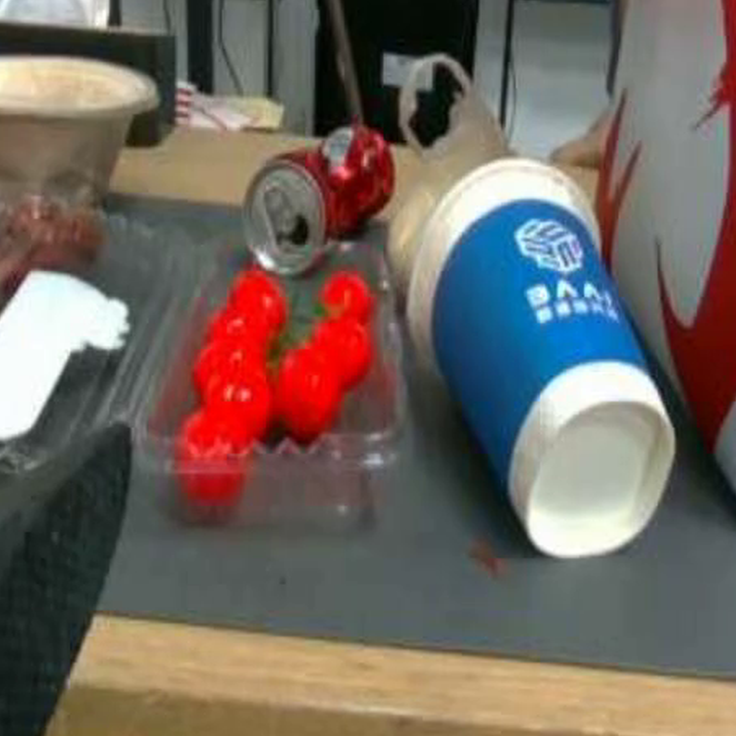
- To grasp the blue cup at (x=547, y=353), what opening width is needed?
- 7.4 centimeters
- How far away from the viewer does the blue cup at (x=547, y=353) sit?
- 28.0 centimeters
